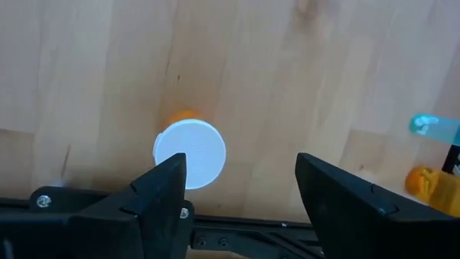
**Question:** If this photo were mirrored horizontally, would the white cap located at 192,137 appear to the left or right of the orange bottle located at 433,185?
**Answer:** right

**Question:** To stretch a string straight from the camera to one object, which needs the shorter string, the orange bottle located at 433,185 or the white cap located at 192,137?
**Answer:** the white cap

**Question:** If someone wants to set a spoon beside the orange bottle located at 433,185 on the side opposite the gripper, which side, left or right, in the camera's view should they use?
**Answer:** right

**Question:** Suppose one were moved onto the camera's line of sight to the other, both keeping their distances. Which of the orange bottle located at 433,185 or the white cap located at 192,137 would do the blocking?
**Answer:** the white cap

